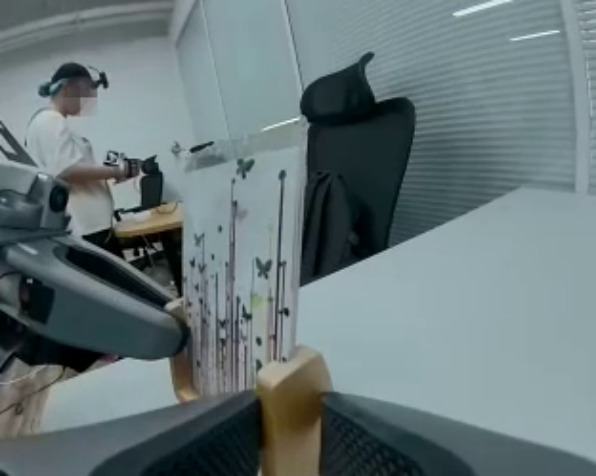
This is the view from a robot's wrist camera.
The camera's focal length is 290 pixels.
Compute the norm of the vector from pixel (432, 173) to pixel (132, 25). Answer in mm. Best guess: 3695 millimeters.
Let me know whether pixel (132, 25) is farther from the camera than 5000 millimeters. No
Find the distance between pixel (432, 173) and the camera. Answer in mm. 902 millimeters.
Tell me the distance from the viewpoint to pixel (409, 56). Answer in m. Roughly 0.825 meters.
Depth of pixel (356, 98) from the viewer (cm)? The depth is 78.4 centimeters.
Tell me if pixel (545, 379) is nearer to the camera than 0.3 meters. Yes
